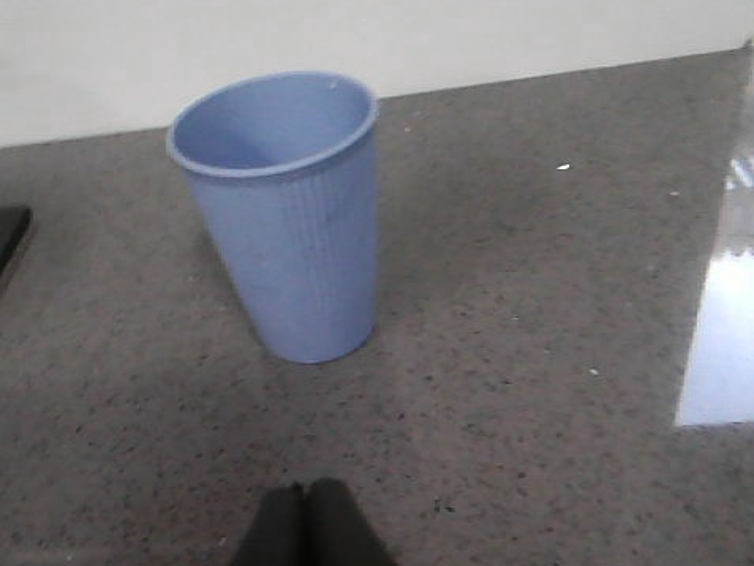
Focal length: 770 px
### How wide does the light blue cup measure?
0.067 metres

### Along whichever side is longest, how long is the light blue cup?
0.122 metres

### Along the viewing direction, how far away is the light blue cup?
0.346 metres

